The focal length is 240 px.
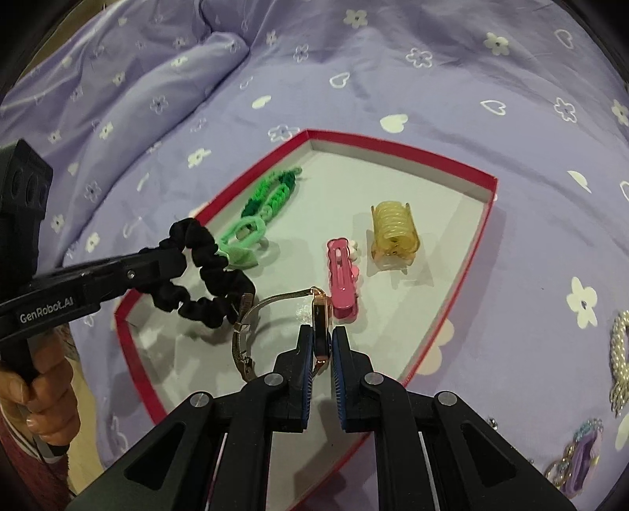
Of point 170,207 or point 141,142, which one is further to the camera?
point 141,142

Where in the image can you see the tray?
(488, 204)

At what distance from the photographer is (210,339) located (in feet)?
0.519

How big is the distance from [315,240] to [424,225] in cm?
8.6

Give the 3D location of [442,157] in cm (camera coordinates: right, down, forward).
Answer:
(10.5, -9.6, 17.1)

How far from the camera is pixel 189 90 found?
395 millimetres

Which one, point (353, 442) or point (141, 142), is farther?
point (141, 142)

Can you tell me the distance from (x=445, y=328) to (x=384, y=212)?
0.082 m

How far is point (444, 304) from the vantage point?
135 millimetres

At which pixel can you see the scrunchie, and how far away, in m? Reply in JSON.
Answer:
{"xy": [205, 271], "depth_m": 0.149}

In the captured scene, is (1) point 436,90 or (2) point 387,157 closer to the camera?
(2) point 387,157

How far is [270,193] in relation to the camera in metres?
0.221

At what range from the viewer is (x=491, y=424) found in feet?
0.291

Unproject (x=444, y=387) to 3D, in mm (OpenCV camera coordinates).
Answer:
(69, 65, 109)

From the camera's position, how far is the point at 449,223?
0.543 feet

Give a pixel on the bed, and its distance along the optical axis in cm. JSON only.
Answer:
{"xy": [393, 70], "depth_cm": 26.1}

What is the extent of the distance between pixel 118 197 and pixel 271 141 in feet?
1.119

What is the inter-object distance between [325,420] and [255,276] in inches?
4.52

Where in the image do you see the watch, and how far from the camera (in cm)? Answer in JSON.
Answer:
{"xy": [320, 326], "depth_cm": 12.0}

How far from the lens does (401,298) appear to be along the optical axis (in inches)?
5.71

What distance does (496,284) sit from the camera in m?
0.130
